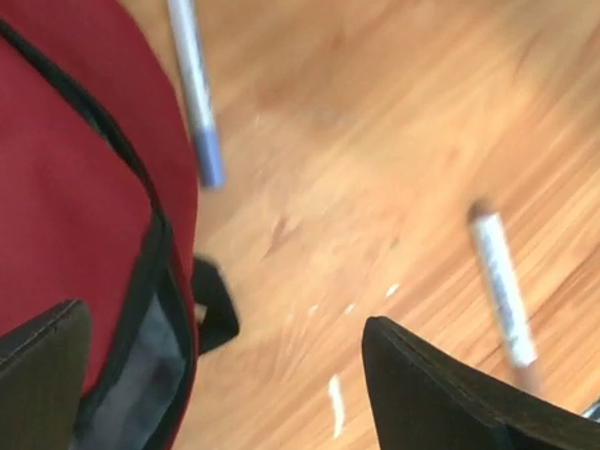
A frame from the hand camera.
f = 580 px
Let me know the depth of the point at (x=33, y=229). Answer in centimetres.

about 21.9 cm

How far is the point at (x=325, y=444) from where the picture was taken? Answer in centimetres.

about 31.9 cm

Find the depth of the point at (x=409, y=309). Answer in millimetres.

about 332 mm

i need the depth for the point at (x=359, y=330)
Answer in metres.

about 0.324 m

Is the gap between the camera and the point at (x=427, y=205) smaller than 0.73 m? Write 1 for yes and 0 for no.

1

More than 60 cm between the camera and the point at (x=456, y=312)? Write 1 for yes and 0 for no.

0

